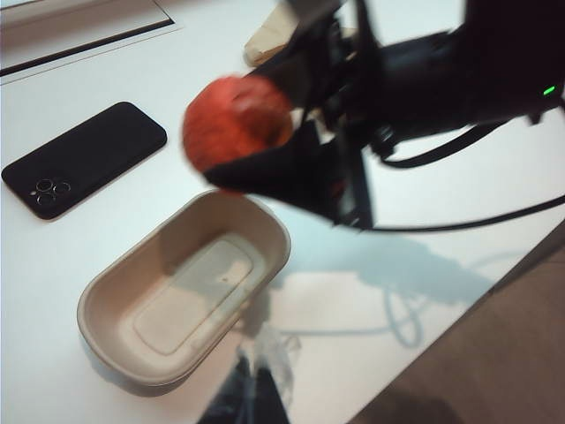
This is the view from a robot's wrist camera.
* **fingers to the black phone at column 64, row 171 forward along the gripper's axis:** 13 inches
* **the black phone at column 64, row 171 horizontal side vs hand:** left
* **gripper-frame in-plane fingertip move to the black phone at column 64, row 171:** left 9 inches / down 4 inches
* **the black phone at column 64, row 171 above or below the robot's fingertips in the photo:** above
